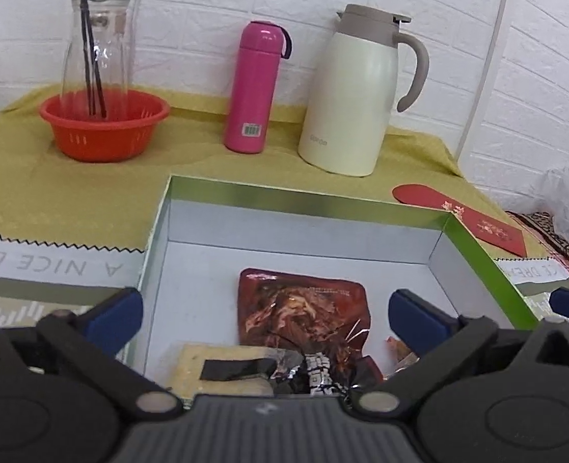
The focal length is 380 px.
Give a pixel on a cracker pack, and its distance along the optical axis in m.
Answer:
(217, 373), 0.210 m

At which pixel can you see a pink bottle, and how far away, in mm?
(258, 87), 523 mm

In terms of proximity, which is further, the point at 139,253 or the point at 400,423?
the point at 139,253

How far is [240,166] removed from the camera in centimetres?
52.9

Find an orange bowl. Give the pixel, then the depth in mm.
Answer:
(105, 128), 393 mm

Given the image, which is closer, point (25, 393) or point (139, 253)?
point (25, 393)

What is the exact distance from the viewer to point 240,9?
51.5cm

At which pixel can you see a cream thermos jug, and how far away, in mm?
(360, 89), 515 mm

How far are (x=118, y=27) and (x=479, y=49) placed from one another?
65.9 centimetres

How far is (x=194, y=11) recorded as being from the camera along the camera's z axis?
1.646ft

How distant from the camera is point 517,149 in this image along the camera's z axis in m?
0.787

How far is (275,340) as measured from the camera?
25.5cm

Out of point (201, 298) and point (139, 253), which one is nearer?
point (201, 298)

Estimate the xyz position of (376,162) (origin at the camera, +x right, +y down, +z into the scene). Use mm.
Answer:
(153, -112, 611)

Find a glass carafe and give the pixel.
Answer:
[98,51]

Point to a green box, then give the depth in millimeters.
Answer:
[481, 265], 311 millimeters

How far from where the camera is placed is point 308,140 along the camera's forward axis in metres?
0.580

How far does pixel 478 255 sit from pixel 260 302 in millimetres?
202

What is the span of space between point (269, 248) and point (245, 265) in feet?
0.104

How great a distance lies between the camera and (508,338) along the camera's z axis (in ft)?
0.274

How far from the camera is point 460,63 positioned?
640 millimetres

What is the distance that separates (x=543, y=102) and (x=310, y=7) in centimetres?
62.5

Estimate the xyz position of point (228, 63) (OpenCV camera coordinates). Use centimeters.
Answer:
(-8.8, -26.7, 56.2)
